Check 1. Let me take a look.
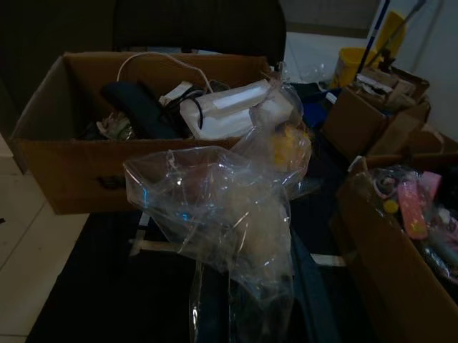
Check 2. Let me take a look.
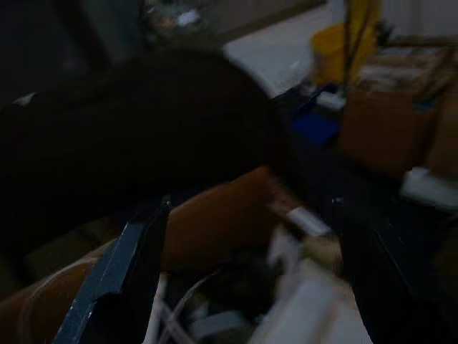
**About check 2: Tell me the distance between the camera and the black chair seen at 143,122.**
35.0 centimetres.

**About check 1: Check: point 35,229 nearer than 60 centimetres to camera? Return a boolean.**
False

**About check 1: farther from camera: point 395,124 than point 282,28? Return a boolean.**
True

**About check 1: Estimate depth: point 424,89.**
109.6 centimetres.

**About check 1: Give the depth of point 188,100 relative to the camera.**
51.7 centimetres.

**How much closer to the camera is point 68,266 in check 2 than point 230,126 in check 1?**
18.6 centimetres.

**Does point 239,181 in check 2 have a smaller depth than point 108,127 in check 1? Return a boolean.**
True

